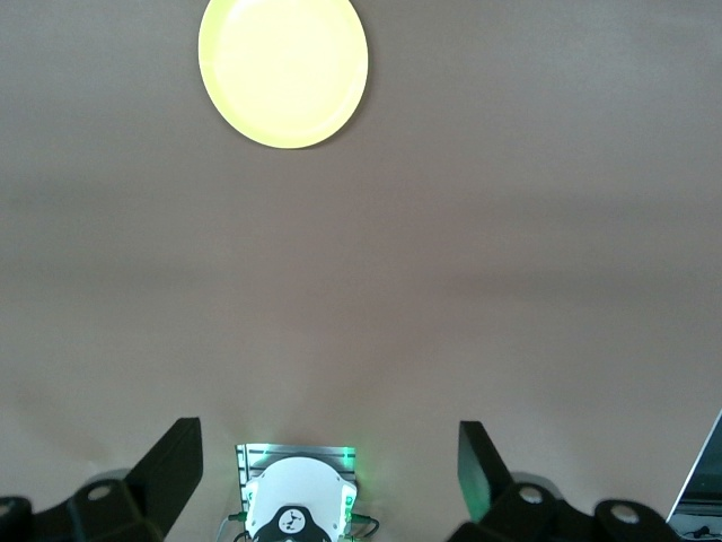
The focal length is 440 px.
<question>hmm, the yellow plate at (x=283, y=70)... left of my hand or right?</question>
<answer>left</answer>
